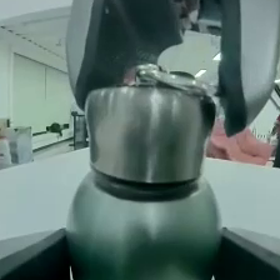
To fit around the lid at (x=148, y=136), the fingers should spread 5.0 cm.
